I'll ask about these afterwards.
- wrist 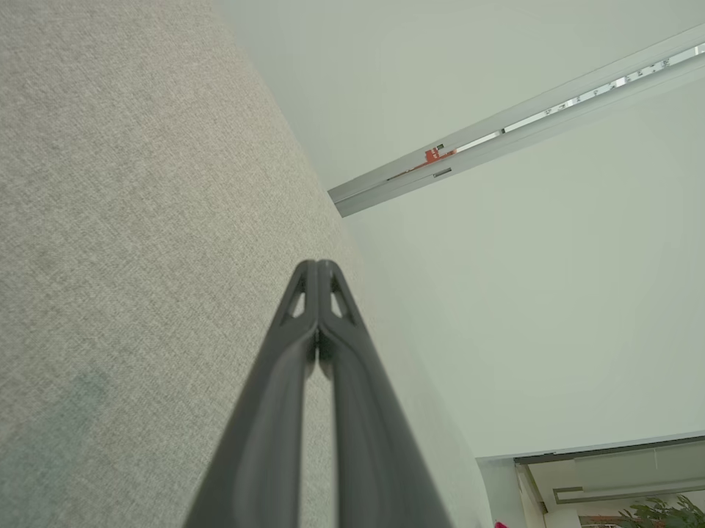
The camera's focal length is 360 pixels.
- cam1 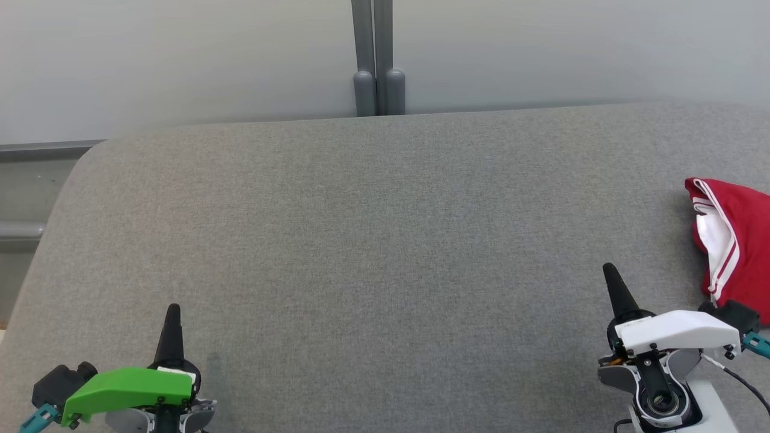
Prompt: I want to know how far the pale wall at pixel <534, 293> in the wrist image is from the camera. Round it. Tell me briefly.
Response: It's 86 cm away.

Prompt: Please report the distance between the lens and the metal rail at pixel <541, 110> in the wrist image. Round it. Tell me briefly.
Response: Around 66 cm.

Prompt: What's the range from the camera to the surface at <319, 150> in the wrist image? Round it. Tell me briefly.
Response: 73 cm.

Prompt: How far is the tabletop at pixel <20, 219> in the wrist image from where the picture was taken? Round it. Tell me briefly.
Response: Roughly 12 cm from the viewpoint.

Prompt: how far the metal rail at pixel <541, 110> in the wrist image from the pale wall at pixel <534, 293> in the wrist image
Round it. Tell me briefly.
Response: It's about 40 cm.

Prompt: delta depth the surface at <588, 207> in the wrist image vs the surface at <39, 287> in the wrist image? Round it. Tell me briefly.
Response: The surface at <588, 207> in the wrist image sits 62 cm further back.

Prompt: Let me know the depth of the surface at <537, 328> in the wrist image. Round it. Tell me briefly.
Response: Approximately 90 cm.

